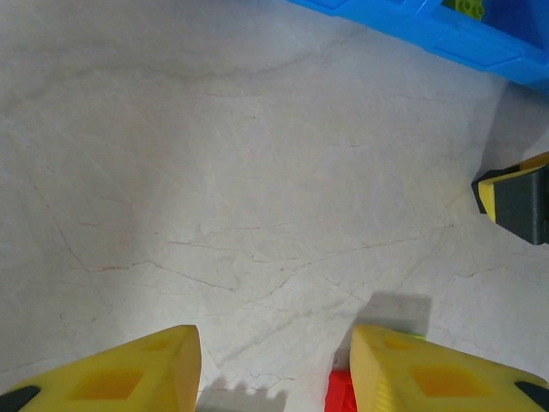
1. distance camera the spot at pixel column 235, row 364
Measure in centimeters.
25.9cm.
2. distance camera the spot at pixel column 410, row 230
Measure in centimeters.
32.2cm.
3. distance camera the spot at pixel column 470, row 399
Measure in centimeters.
5.9cm.
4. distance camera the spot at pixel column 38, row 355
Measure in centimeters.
21.0cm.
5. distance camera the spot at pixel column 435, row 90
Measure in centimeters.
33.1cm.
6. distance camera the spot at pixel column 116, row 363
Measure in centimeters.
7.1cm.
